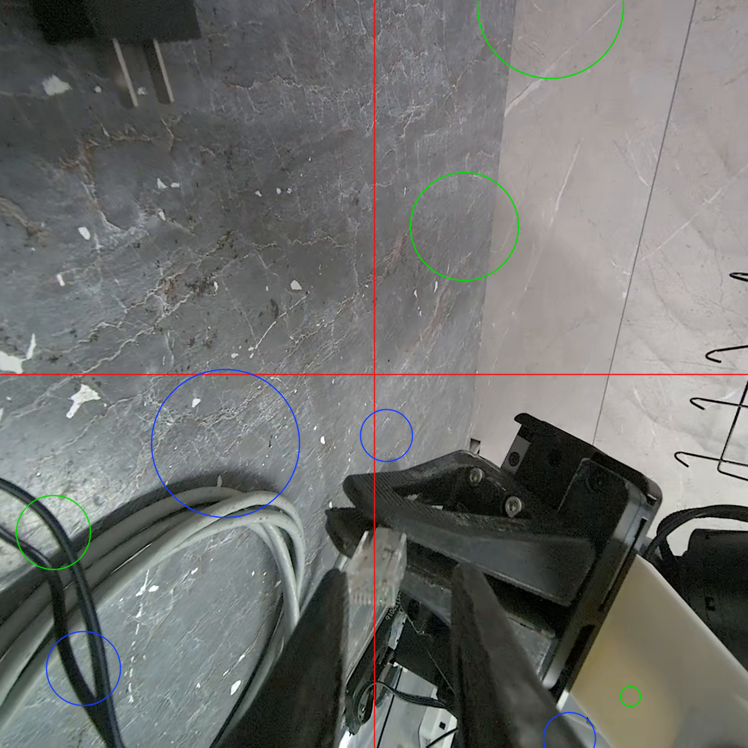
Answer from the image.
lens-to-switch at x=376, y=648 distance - 0.438 metres
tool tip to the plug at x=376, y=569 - 0.008 metres
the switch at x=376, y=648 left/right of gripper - left
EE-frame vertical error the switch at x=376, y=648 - 0.366 metres down
